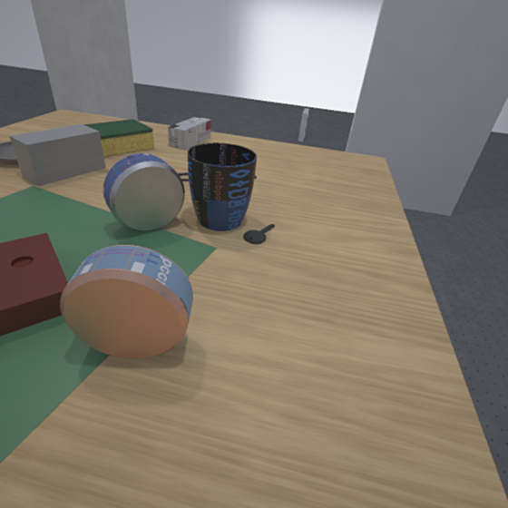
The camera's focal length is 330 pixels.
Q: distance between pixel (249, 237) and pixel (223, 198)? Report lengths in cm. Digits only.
5.7

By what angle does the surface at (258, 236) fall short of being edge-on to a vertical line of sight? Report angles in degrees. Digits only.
89

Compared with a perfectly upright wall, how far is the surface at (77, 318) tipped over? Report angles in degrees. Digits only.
0

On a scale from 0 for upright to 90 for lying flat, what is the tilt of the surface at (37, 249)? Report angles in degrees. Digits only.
90

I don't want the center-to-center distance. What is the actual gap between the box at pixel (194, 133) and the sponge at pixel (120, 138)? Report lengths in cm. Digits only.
2.9

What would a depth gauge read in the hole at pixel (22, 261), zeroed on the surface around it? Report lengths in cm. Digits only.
0.4

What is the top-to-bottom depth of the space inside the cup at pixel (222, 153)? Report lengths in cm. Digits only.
8.5

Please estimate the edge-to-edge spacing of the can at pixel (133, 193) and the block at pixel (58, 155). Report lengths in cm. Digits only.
15.9

